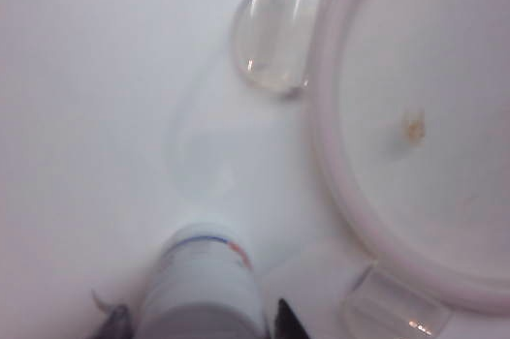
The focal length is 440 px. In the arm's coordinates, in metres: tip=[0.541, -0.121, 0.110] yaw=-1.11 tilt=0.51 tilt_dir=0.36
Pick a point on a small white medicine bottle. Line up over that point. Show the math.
Small white medicine bottle: pixel (206, 299)
Going straight down, the gripper lands at: (203, 320)
Error right in the image ≈ 0.000 m
Error up in the image ≈ 0.003 m
Image right, in the arm's axes = (cos(yaw), sin(yaw)) = (cos(-1.11), sin(-1.11)) = (0.445, -0.896)
Image up, in the arm's axes = (-sin(yaw), cos(yaw)) = (0.896, 0.445)
Move = error right · image right + error up · image up = 0.000 · (0.445, -0.896) + 0.003 · (0.896, 0.445) = (0.003, 0.001) m
New position = tip + move = (0.541, -0.121) + (0.003, 0.001) = (0.544, -0.120) m
Distance to move = √(0.003² + 0.001²) = 0.003 m
Lined up to begin with (within 0.02 m)? 0.003 < 0.02, so yes
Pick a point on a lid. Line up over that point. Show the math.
Lid: pixel (433, 105)
Going straight down, the gripper lands at: (203, 320)
Error right in the image ≈ 0.077 m
Error up in the image ≈ 0.054 m
Image right, in the arm's axes = (cos(yaw), sin(yaw)) = (cos(-1.11), sin(-1.11)) = (0.445, -0.896)
Image up, in the arm's axes = (-sin(yaw), cos(yaw)) = (0.896, 0.445)
Move = error right · image right + error up · image up = 0.077 · (0.445, -0.896) + 0.054 · (0.896, 0.445) = (0.083, -0.045) m
New position = tip + move = (0.541, -0.121) + (0.083, -0.045) = (0.624, -0.166) m
Distance to move = √(0.083² + (-0.045)²) = 0.094 m
Lined up to begin with (within 0.02 m)? 0.094 ≥ 0.02, so no
